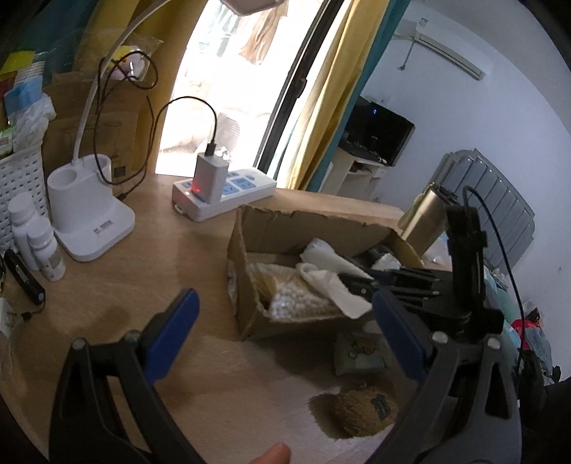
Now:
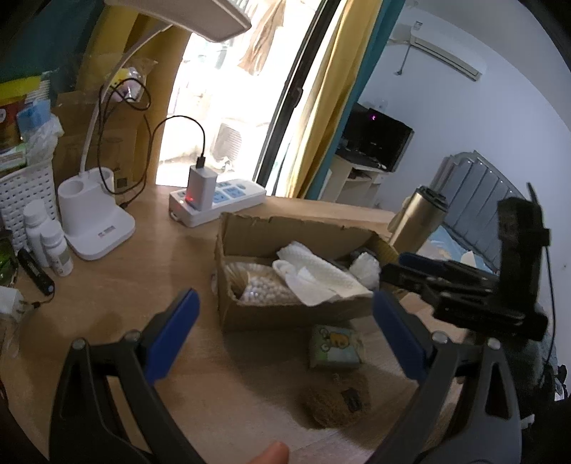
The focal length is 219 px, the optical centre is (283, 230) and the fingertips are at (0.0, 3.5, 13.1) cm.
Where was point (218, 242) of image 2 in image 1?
[237, 240]
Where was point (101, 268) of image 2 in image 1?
[98, 270]
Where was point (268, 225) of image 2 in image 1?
[290, 220]
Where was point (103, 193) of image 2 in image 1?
[99, 183]
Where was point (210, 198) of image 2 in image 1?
[220, 190]
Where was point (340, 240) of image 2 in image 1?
[360, 237]
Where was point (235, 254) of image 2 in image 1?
[251, 251]
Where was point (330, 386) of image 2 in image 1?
[359, 394]
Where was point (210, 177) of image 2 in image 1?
[221, 166]
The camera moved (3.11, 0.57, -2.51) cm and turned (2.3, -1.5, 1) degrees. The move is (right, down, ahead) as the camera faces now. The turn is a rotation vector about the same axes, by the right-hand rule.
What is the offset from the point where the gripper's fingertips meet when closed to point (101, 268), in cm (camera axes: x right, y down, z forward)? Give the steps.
Match in image 1: (98, 270)
Lens distortion: large, but it mostly cancels out here
With the camera's turn undone = (98, 270) rotated by (-2.3, 1.5, -1) degrees = (107, 281)
Shift in y = 281 − 268 = 13 px
Pixels from centre = 281 − 230 = 51 px
Depth = (focal length × move down − pixels from centre × move ahead) / shift = (219 × 0.57 − 51 × (-2.51)) / 13 = (124.83 − (-128.01)) / 13 = 252.84 / 13 = 19.4 cm
Right of the camera ≈ -22.0 cm
Down from the camera ≈ 4.6 cm
From the fingertips = (right, down, depth) − fingertips = (-22.0, 4.6, 19.4) − (0.0, 3.5, 13.1) = (-22.0, 1.1, 6.3) cm
If I closed now, would that point be between the fingertips? no
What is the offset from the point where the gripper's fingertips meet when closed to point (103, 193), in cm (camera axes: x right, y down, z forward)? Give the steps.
Match in image 1: (99, 183)
Lens distortion: too large to triangulate
Depth ≈ 21.1 cm
Right of the camera ≈ -23.5 cm
Down from the camera ≈ -4.9 cm
From the fingertips = (right, down, depth) − fingertips = (-23.5, -4.9, 21.1) − (0.0, 3.5, 13.1) = (-23.5, -8.4, 8.0) cm
If I closed now, would that point be between the fingertips? no
